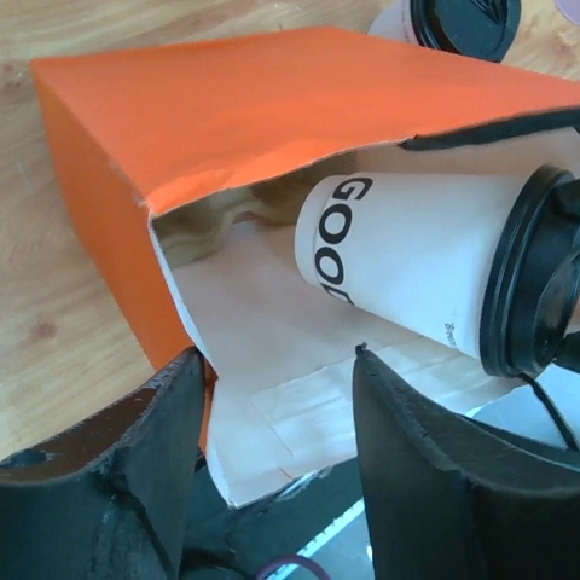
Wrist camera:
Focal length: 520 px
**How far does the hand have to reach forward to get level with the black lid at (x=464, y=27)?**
11.5 in

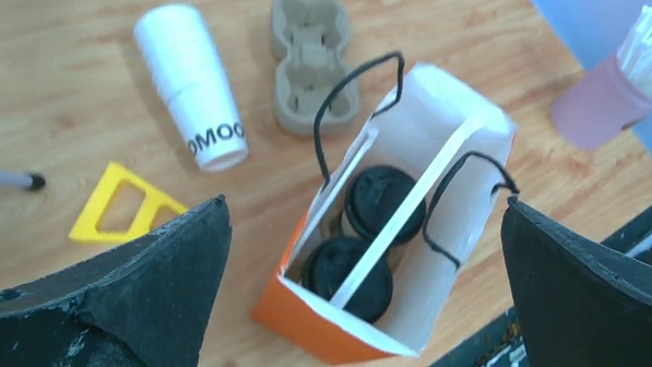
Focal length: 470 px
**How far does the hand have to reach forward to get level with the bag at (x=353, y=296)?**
3.5 in

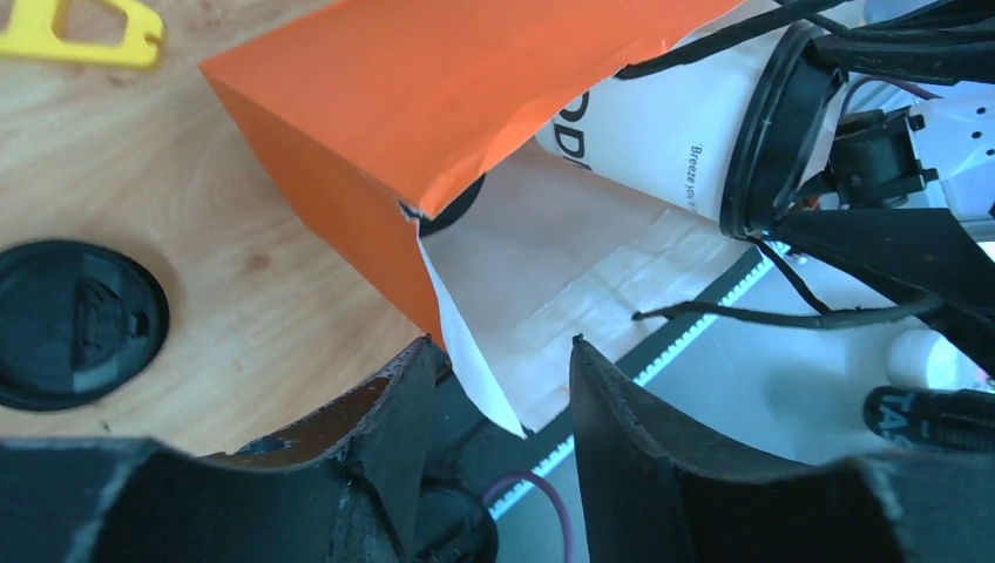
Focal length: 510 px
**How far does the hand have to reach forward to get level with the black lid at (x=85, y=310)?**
3.4 in

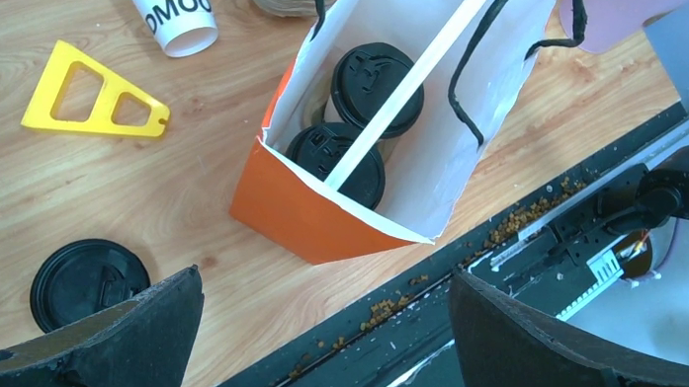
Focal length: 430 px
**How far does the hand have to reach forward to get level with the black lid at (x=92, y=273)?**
4.8 in

